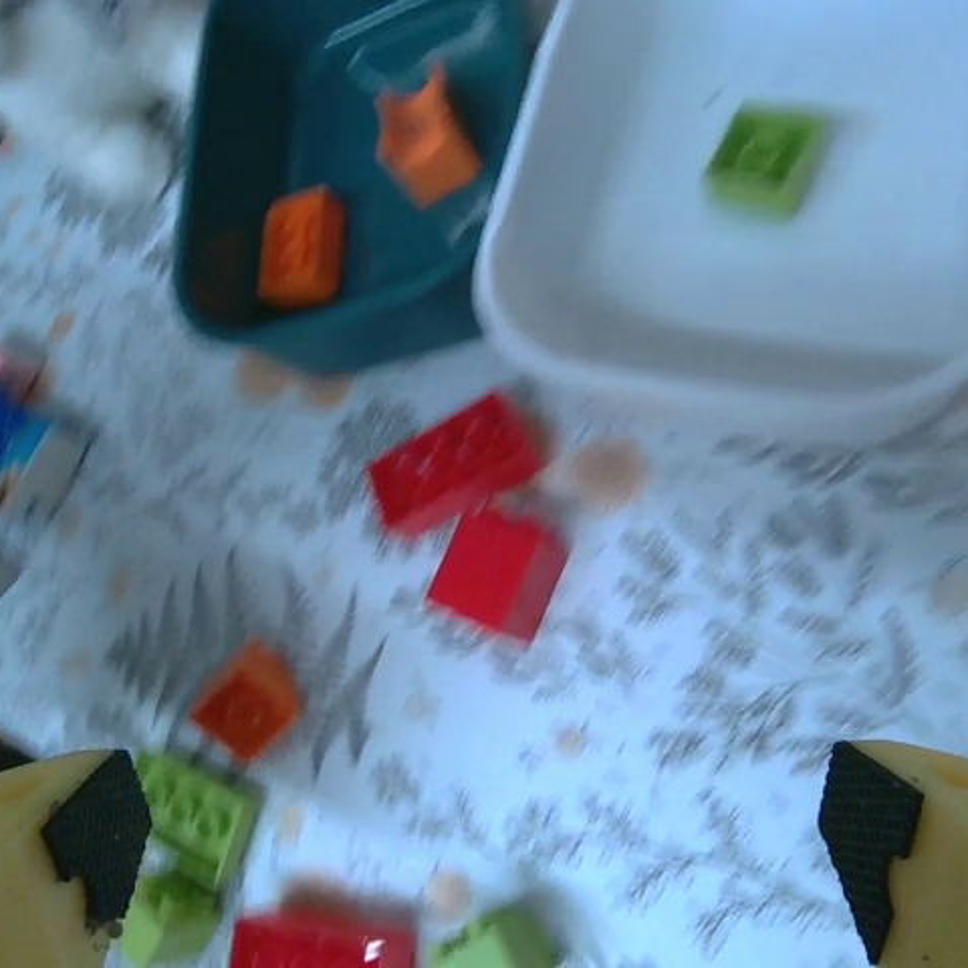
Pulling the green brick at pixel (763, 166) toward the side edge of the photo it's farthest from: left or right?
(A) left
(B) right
(A) left
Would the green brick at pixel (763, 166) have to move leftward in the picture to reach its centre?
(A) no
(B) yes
(B) yes
